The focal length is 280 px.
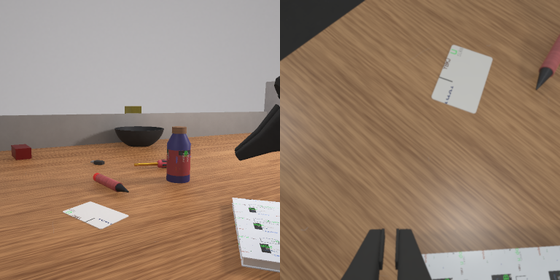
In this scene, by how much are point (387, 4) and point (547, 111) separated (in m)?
0.25

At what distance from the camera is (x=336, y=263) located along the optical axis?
0.24 metres

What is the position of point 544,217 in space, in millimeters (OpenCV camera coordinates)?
(124, 77, 278)

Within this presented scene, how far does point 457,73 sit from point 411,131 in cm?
9.6

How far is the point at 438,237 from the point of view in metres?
0.26

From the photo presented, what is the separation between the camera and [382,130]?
0.978ft

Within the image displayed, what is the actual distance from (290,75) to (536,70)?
0.30m

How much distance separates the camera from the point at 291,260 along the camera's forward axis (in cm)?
24.1

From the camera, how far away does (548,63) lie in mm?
334

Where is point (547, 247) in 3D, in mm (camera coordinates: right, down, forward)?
(117, 98, 257)

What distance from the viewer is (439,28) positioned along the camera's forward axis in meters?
0.36

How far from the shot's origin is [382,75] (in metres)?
0.33

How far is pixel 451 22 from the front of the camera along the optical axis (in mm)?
368

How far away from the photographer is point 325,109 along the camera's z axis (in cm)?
30.1

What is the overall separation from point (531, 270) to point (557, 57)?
0.797 feet

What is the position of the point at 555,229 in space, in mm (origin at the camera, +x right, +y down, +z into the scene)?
(133, 87, 275)
